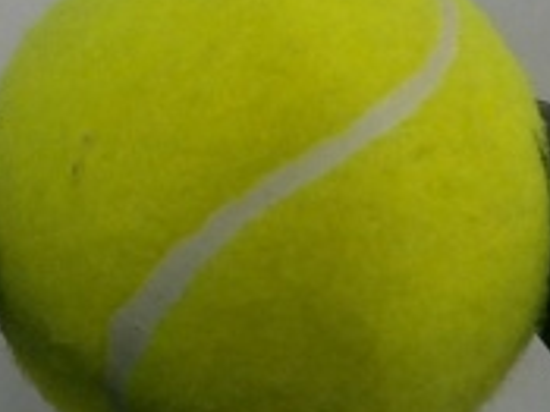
Depth reading at the surface at 127,344? Reply in plain English.

2.6 inches from the camera.

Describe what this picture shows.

It is a close-up of a fuzzy yellow-green tennis ball with a pale curved seam, in front of a plain grayish background.

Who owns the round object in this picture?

The photo can't show who owns it.

closer one? the surface at 520,378 / the surface at 161,375
Reply in plain English.

I'd say the surface at 161,375.

How far away does the surface at 183,111 sit from the point where this was shot? Reply in plain English.

About 2.5 inches from the camera.

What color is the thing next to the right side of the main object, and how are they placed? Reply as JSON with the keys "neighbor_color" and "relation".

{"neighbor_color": "dark", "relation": "next to the right side of the main object"}

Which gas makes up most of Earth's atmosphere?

Nitrogen

Tell me the distance from the viewpoint to the tennis ball at 262,202. Reply in plain English.

Estimated at 2.5 inches.

